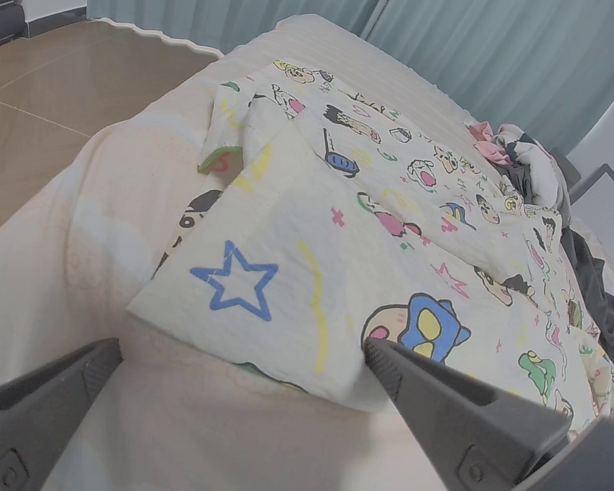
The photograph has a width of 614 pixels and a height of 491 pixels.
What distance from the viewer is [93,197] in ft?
0.274

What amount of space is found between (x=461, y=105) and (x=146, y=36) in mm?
1918

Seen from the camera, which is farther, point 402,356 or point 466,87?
point 466,87

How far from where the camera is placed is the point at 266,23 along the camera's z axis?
110.5 cm

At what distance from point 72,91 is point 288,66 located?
915 millimetres

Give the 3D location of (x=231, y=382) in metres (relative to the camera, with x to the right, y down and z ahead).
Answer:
(-0.023, 0.045, 0.079)

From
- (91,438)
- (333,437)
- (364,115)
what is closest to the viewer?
(91,438)

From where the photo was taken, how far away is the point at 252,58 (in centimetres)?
24.9

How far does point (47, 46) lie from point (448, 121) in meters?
1.664

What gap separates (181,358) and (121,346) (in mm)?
21

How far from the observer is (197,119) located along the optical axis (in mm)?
140

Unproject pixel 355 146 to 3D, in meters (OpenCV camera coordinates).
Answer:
(0.040, -0.077, 0.202)

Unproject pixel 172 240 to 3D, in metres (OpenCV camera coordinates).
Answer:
(-0.051, -0.001, 0.091)

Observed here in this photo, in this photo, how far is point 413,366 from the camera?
77mm

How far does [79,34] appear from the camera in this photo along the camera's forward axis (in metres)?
0.767

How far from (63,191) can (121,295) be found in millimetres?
57

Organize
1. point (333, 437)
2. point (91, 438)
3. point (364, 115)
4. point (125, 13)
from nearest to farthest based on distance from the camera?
point (91, 438) → point (333, 437) → point (364, 115) → point (125, 13)

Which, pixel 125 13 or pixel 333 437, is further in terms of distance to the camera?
pixel 125 13

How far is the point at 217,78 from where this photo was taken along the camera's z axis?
18.6cm

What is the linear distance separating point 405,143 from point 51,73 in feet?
4.035

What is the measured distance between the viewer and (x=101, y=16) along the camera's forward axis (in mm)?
934

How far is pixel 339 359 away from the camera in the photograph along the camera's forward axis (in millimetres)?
91

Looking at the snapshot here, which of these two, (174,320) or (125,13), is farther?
(125,13)
